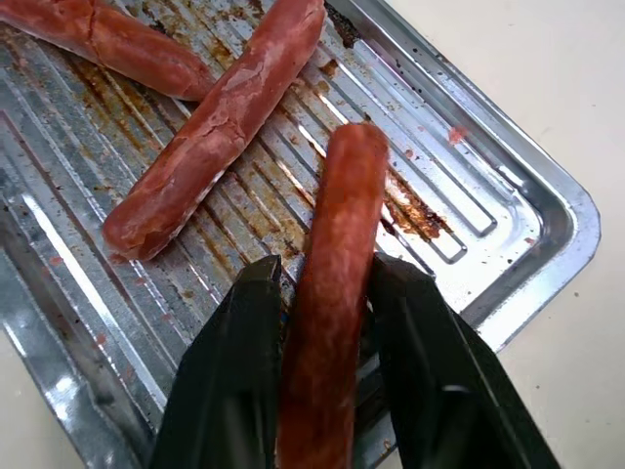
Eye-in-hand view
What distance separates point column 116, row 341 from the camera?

0.102 m.

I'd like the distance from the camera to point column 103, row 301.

0.105 m.

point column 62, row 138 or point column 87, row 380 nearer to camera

Point column 87, row 380.

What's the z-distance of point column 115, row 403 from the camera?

0.095 m.

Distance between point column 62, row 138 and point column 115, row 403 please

0.083 m.

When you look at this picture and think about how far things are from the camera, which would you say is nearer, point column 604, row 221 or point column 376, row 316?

Point column 376, row 316.

